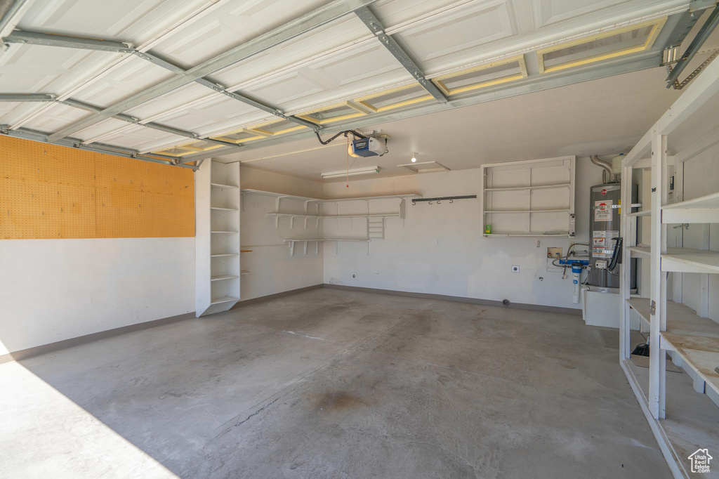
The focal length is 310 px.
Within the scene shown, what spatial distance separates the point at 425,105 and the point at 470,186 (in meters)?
3.69

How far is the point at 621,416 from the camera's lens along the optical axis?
2.36 meters

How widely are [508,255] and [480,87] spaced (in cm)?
403

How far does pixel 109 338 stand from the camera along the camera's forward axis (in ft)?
13.5

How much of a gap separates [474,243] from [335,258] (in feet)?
11.0

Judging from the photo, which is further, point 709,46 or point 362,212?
point 362,212

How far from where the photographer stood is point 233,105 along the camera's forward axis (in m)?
2.65

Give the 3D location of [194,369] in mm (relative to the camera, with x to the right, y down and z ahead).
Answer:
(-1701, 1333, 3184)

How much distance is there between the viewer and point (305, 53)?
189cm

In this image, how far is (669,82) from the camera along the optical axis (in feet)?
7.30

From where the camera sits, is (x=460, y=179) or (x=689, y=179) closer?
(x=689, y=179)

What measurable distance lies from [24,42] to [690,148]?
531 centimetres

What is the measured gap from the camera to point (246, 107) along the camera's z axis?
271 cm

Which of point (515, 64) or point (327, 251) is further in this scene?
point (327, 251)

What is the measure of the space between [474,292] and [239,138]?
194 inches

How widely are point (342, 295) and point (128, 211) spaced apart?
4.28 m

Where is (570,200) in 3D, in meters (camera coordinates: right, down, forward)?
(3.29, -0.61, 4.83)

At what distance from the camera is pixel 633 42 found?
1910mm

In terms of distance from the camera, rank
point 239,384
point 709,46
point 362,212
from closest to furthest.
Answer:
point 709,46, point 239,384, point 362,212

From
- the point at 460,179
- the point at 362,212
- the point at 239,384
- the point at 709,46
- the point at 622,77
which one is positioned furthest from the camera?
the point at 362,212

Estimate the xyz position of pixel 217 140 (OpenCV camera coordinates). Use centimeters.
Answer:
(-173, -120, 376)

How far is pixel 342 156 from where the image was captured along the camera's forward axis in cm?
494

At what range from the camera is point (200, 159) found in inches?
185
